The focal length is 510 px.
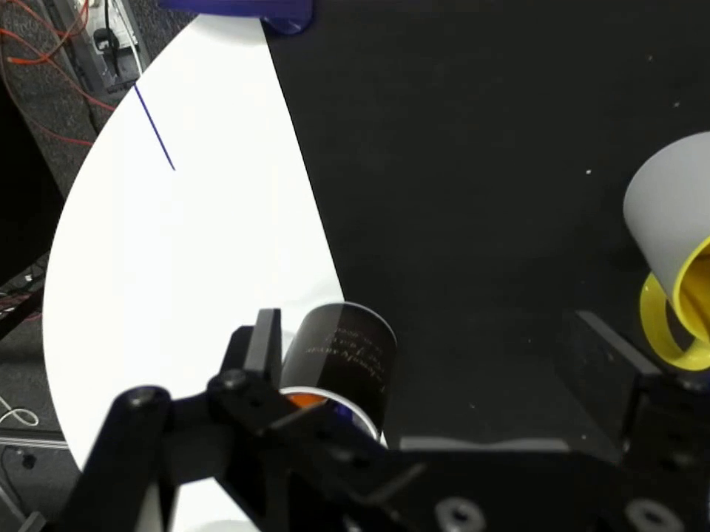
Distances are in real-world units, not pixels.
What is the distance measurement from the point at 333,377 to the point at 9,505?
282.7cm

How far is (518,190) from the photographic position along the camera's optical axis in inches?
13.42

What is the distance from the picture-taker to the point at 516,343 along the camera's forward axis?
0.406 metres

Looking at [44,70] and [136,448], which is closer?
[136,448]

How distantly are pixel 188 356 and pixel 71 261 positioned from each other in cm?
14.2

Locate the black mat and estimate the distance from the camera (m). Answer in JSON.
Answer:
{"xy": [473, 185], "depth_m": 0.344}

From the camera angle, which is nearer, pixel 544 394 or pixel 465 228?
pixel 465 228

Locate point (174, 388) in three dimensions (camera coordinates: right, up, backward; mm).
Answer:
(-190, -129, -520)

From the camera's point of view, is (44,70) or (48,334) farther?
(44,70)

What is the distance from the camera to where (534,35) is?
0.291 metres

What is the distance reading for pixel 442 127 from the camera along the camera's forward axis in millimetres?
327

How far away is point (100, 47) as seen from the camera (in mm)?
1148

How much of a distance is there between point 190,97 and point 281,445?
313mm

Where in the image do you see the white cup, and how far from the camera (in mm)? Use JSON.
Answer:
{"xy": [702, 185], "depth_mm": 212}

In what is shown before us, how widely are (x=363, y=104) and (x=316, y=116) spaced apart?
0.106ft

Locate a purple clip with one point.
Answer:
(267, 8)

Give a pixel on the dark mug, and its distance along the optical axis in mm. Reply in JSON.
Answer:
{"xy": [341, 335], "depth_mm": 379}

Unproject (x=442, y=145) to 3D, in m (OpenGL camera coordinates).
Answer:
(0.056, 0.078, -0.333)

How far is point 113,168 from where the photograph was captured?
0.390m

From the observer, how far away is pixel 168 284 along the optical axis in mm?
445

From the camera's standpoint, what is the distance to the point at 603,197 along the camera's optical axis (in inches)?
13.15
